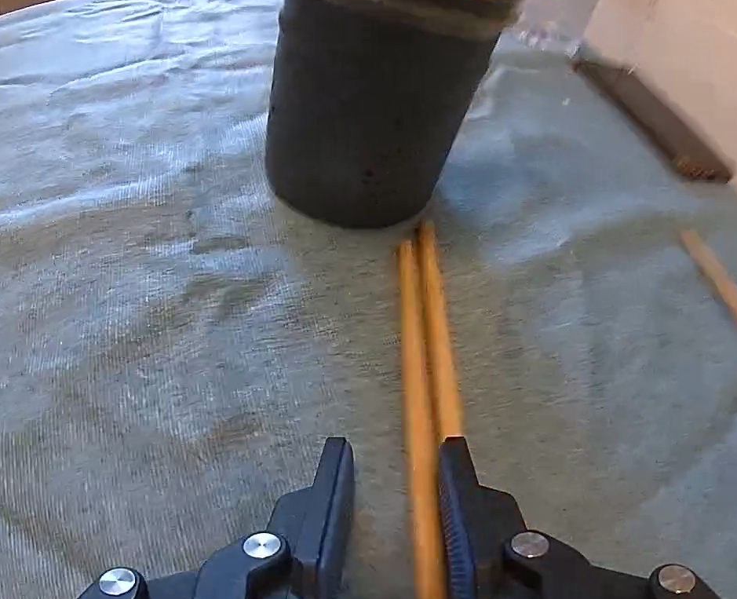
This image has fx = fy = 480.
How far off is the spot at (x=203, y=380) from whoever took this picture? approx. 0.140 m
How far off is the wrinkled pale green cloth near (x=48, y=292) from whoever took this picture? approx. 0.147 m
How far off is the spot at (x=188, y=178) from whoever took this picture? approx. 0.193 m
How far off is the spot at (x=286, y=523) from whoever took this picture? approx. 0.087 m
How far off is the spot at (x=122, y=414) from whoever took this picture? approx. 0.128 m
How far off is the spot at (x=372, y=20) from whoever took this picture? approx. 0.123 m
